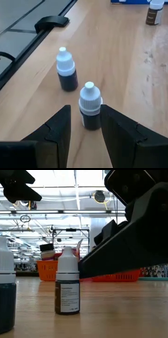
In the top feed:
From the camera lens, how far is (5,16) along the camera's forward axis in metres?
2.33

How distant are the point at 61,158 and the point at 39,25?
0.860 feet

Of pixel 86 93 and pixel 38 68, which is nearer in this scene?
pixel 86 93

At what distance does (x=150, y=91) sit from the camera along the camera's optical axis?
15.5 centimetres

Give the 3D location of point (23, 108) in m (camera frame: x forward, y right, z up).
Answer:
(0.152, -0.063, -0.026)

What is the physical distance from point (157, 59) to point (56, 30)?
6.46 inches

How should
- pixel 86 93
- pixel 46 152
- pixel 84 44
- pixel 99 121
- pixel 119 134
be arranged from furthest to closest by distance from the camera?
1. pixel 84 44
2. pixel 99 121
3. pixel 86 93
4. pixel 119 134
5. pixel 46 152

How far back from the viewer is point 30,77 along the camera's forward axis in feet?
0.60

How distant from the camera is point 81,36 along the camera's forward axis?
236 millimetres

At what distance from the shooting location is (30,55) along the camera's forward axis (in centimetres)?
21.4

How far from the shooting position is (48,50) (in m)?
0.22

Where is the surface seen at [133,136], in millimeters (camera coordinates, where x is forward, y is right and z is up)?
(64, 20, -22)

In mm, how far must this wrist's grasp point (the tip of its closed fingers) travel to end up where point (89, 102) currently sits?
9

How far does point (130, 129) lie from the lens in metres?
0.07

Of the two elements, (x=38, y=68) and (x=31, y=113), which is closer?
(x=31, y=113)

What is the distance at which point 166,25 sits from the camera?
0.774 ft

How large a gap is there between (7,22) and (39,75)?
8.124 feet

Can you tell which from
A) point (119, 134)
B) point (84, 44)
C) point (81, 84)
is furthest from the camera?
point (84, 44)

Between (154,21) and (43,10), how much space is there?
2599mm

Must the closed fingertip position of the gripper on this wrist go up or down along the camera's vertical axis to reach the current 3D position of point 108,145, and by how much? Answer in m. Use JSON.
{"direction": "down", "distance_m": 0.018}

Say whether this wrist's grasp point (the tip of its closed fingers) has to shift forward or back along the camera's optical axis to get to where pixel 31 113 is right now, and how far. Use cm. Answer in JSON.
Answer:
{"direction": "forward", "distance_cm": 3.7}

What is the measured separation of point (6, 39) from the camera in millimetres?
1861

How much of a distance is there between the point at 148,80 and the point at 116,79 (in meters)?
0.03

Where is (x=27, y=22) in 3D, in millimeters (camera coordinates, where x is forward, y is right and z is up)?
(2168, -839, 921)

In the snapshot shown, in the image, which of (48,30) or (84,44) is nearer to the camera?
(84,44)

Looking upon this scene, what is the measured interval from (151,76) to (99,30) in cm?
11.9

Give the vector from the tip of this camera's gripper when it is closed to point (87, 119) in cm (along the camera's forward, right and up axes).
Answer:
(0.8, 0.2, -0.8)
